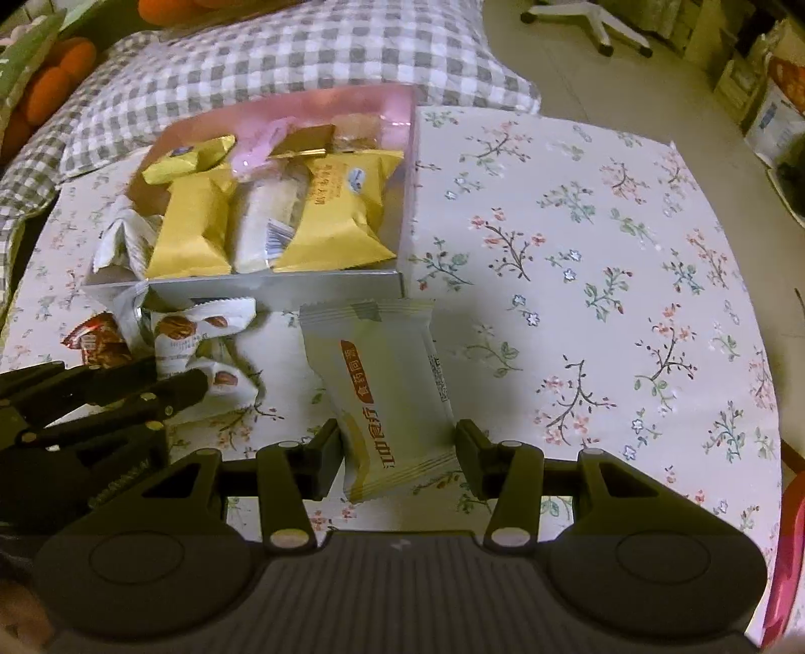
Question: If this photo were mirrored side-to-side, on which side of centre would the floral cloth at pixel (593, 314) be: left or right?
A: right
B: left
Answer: B

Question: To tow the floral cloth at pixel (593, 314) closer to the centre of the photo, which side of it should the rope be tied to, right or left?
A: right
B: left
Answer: B

